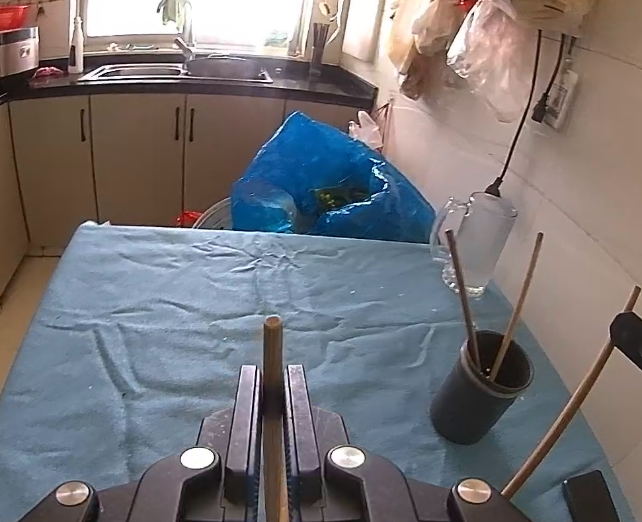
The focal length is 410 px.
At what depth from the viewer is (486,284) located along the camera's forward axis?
0.648 m

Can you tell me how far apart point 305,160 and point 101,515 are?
2.893 ft

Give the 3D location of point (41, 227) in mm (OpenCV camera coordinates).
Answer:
(-1220, -160, 1482)

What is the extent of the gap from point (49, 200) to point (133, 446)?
5.026ft

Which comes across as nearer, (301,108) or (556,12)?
(556,12)

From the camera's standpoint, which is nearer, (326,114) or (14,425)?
(14,425)

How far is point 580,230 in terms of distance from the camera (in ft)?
2.006

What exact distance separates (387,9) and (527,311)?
3.986 ft

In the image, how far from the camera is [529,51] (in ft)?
2.177

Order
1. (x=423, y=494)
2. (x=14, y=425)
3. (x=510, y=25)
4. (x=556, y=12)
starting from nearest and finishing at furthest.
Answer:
(x=423, y=494) < (x=14, y=425) < (x=556, y=12) < (x=510, y=25)

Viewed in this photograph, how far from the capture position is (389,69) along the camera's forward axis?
1.370m

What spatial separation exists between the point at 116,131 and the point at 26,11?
886 millimetres

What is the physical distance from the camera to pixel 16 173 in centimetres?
130.6

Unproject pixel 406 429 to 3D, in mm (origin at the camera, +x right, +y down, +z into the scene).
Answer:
(95, 178, 401)

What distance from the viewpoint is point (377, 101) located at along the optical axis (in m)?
1.481

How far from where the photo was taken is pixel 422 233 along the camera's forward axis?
0.897 meters

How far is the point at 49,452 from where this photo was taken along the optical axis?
0.277 m

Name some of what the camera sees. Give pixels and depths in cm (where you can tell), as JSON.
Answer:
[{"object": "wooden chopstick", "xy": [272, 347]}, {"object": "blue cloth", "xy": [158, 333], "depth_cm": 43.6}, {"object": "dark round utensil holder", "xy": [481, 390], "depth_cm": 34.9}, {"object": "blue plastic bag", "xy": [328, 181], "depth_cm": 95.0}]
